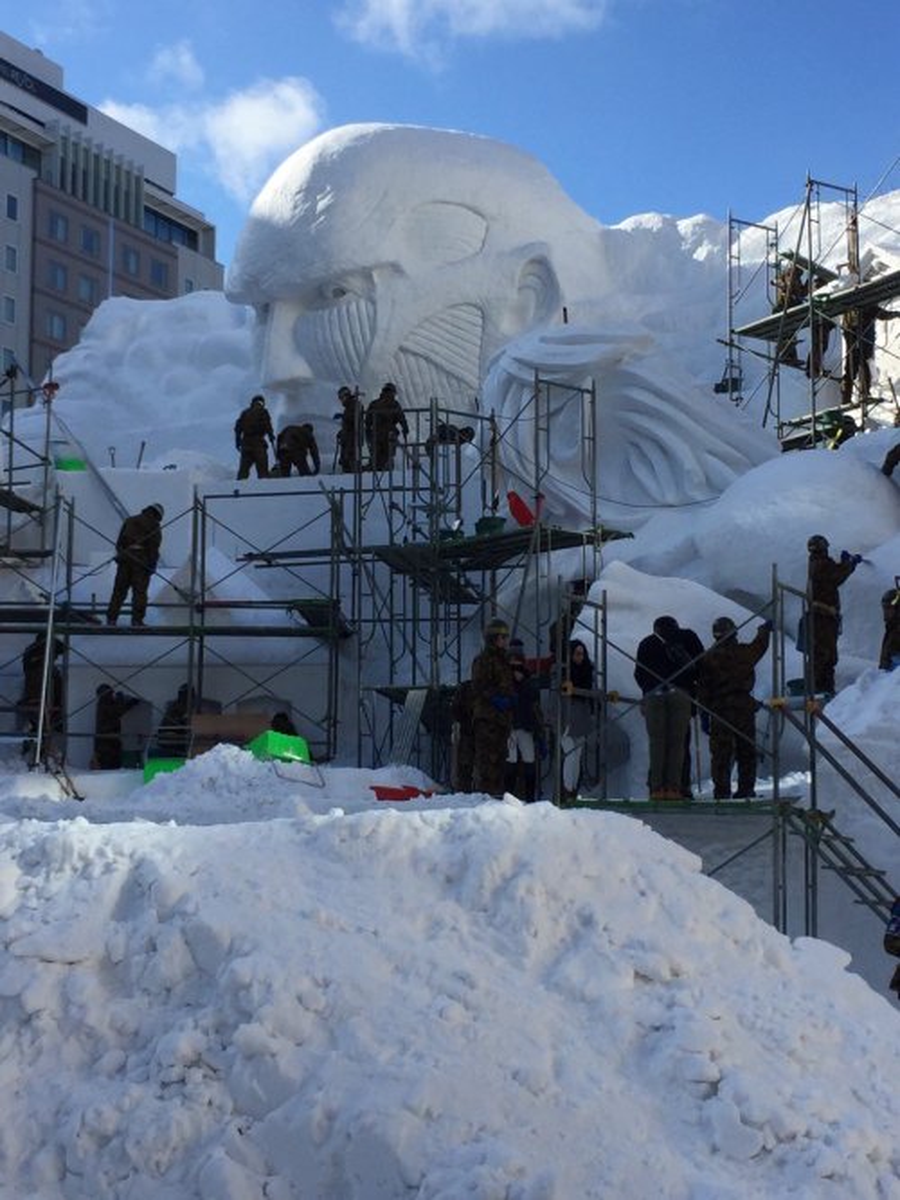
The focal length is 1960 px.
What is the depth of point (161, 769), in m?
14.633
